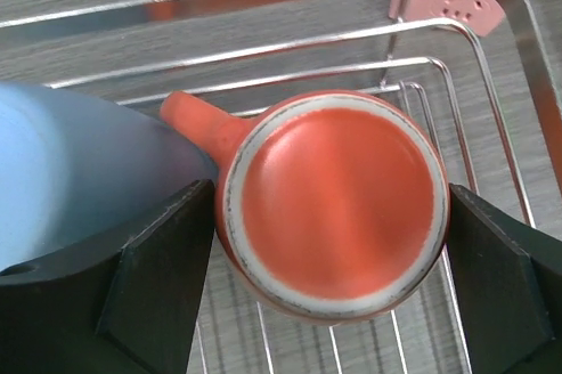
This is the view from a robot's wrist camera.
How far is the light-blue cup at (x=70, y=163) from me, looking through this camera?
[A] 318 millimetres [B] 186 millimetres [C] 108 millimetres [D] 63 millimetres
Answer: C
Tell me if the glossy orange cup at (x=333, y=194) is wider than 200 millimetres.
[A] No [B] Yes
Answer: A
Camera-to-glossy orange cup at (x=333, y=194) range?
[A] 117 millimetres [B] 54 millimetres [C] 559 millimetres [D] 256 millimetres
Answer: A
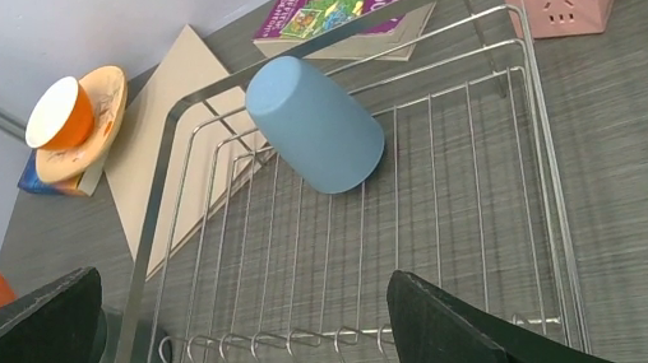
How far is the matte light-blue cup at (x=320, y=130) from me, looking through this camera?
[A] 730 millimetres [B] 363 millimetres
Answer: B
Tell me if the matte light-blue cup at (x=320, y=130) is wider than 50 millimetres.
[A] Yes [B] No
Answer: A
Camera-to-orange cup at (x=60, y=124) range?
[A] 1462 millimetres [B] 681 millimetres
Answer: B
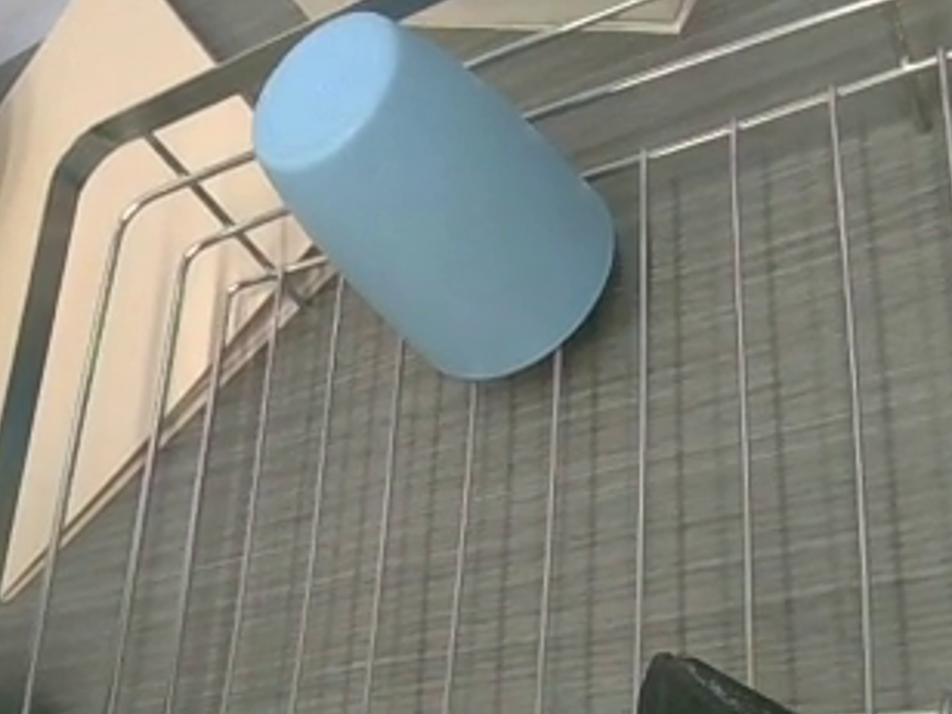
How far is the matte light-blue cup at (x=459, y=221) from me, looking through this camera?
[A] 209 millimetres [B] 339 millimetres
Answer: B
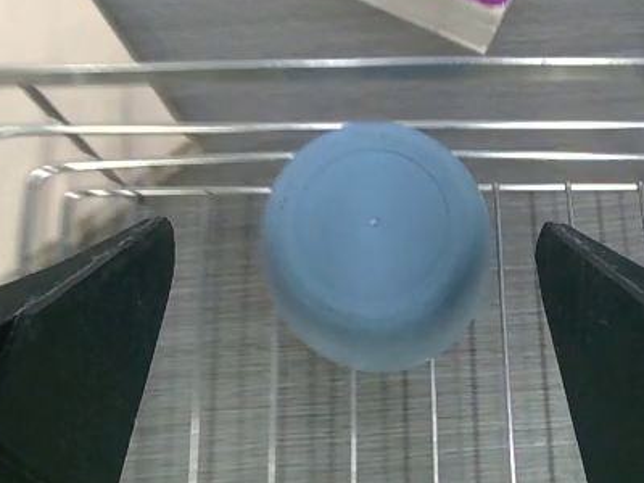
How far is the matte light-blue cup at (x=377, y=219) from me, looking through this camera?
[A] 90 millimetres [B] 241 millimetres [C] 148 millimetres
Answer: C
